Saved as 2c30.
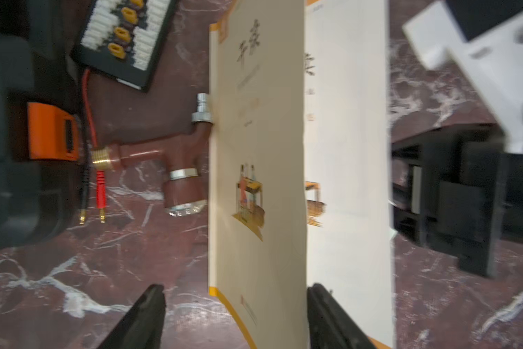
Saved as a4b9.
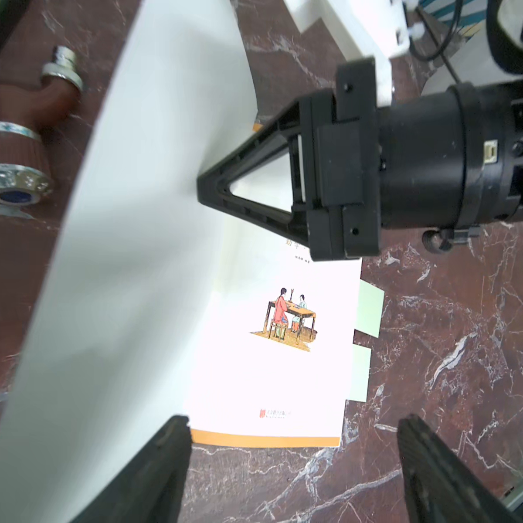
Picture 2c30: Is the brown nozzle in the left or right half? Left
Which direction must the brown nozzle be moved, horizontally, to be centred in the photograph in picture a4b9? Right
